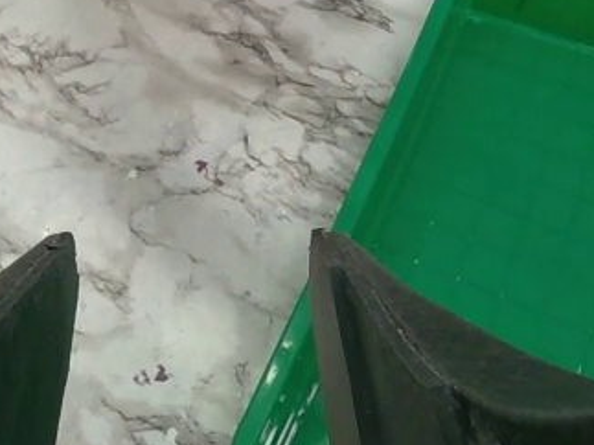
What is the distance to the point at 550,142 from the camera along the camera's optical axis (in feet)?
1.57

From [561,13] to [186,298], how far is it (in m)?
0.31

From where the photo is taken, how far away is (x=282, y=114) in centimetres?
48.7

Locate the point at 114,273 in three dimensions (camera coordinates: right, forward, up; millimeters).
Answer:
(-112, 440, -31)

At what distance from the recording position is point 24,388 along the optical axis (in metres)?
0.11

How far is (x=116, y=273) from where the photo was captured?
44.0cm

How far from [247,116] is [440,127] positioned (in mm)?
128

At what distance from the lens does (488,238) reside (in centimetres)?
44.9

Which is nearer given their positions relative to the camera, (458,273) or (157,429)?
(157,429)

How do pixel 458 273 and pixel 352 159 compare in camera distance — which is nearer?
pixel 458 273

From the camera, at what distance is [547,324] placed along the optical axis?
429 mm

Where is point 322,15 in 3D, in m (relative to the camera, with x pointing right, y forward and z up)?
(0.019, 0.522, 0.152)

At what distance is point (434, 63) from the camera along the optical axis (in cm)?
46.2

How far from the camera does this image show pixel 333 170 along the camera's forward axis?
1.543 ft

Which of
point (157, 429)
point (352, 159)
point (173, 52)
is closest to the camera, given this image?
point (157, 429)

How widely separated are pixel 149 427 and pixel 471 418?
369 millimetres

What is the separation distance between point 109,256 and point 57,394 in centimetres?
32.3
